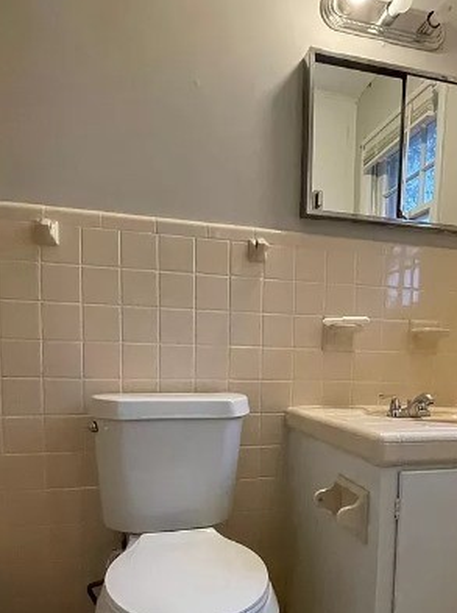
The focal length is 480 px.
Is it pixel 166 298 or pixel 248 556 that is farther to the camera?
pixel 166 298

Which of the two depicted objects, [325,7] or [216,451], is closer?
[216,451]

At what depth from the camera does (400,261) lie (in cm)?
171

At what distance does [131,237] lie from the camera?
1.53 m

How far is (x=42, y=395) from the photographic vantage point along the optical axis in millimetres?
1424

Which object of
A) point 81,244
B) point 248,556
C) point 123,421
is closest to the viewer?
point 248,556

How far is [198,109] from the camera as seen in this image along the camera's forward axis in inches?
64.3

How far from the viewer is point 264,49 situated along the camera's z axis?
5.54 feet

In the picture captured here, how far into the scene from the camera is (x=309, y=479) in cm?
133

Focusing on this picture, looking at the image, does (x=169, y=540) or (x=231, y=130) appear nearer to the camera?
(x=169, y=540)

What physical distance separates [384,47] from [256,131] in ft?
1.76

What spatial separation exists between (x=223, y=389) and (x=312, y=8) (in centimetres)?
124

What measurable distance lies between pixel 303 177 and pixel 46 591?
1541mm

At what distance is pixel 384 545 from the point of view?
3.08ft

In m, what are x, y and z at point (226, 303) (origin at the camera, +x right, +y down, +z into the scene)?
(0.00, 0.01, 1.57)

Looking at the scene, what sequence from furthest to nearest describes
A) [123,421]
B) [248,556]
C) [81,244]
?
[81,244], [123,421], [248,556]

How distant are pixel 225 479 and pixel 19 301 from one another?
0.78 meters

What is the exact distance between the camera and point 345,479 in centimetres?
111

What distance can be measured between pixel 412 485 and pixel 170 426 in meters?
0.64

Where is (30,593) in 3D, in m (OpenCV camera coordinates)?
(-0.60, 0.87, 1.35)

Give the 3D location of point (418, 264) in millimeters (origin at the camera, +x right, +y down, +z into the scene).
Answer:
(683, -133, 1721)

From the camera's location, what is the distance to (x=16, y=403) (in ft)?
4.62

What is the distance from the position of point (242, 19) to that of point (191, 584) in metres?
1.63
